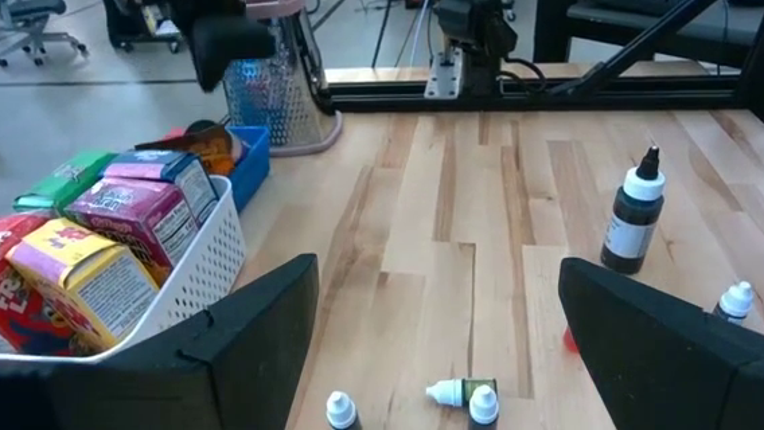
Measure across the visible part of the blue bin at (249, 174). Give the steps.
Physical size ≈ 8.9 cm
Edges: (248, 126), (250, 197)
Size in the image = √((250 - 248)² + (197 - 126)²) = 71 px
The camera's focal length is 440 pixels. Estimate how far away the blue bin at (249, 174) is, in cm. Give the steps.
Distance from the camera = focal length · physical size / size in the image = 440 · 8.9 / 71 = 55.2 cm
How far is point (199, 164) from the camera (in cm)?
36.1
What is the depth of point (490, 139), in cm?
58.2
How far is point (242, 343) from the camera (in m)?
0.07
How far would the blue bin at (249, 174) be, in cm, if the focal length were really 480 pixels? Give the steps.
Distance from the camera = focal length · physical size / size in the image = 480 · 8.9 / 71 = 60.2 cm
